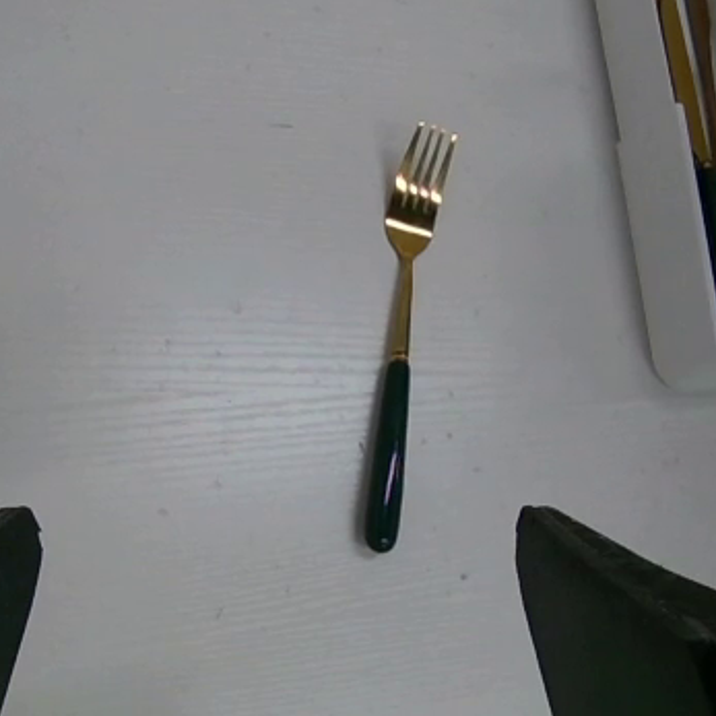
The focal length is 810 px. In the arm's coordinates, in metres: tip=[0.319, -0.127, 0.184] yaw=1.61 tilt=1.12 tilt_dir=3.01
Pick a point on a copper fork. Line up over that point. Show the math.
Copper fork: pixel (424, 172)
Spot straight below the gripper: (140, 567)
Error right in the image ≈ 0.124 m
Error up in the image ≈ 0.183 m
Image right, in the arm's axes = (cos(yaw), sin(yaw)) = (cos(1.61), sin(1.61)) = (-0.039, 0.999)
Image up, in the arm's axes = (-sin(yaw), cos(yaw)) = (-0.999, -0.039)
Move = error right × image right + error up × image up = 0.124 × (-0.039, 0.999) + 0.183 × (-0.999, -0.039) = (-0.188, 0.117) m
New position = tip + move = (0.319, -0.127) + (-0.188, 0.117) = (0.131, -0.010) m
Distance to move = √((-0.188)² + 0.117²) = 0.221 m
Already lined up (within 0.02 m)? 0.221 ≥ 0.02, so no
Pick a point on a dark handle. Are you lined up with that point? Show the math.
Dark handle: pixel (391, 434)
Spot straight below the gripper: (140, 567)
Error right in the image ≈ 0.102 m
Error up in the image ≈ 0.056 m
Image right, in the arm's axes = (cos(yaw), sin(yaw)) = (cos(1.61), sin(1.61)) = (-0.039, 0.999)
Image up, in the arm's axes = (-sin(yaw), cos(yaw)) = (-0.999, -0.039)
Move = error right × image right + error up × image up = 0.102 × (-0.039, 0.999) + 0.056 × (-0.999, -0.039) = (-0.060, 0.100) m
New position = tip + move = (0.319, -0.127) + (-0.060, 0.100) = (0.259, -0.027) m
Distance to move = √((-0.060)² + 0.100²) = 0.117 m
Lined up (within 0.02 m)? 0.117 ≥ 0.02, so no
